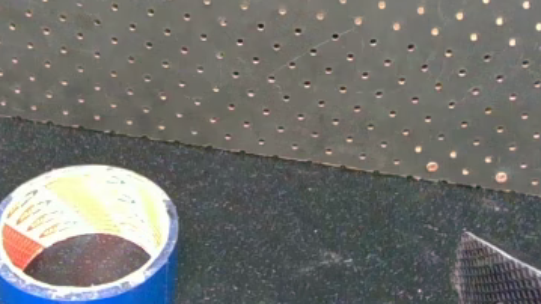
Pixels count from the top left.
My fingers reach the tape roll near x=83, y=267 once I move 3 inches left, 6 inches down and 5 inches forward.
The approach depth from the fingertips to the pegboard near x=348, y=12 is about 10 inches.
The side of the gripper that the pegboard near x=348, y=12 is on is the right.
